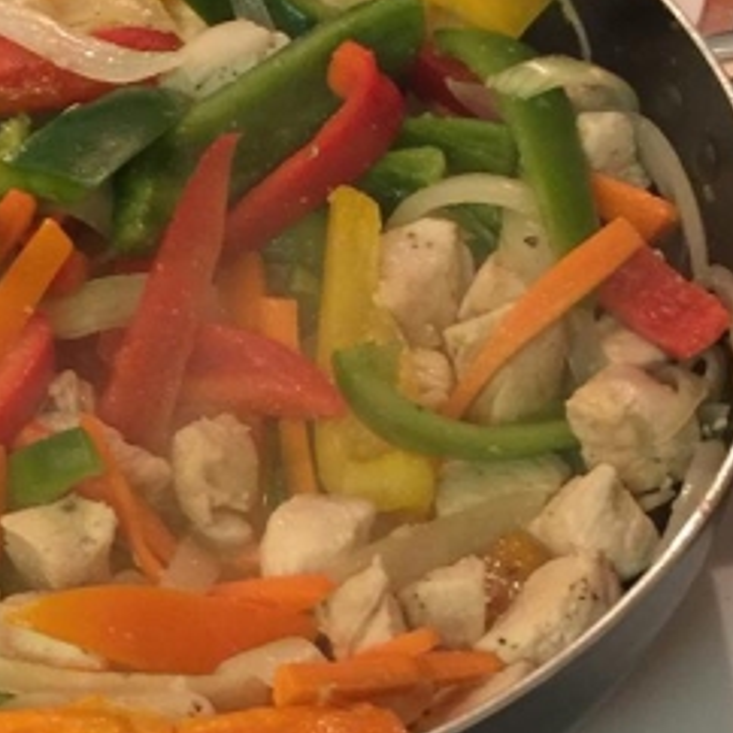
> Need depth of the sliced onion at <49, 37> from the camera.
620 mm
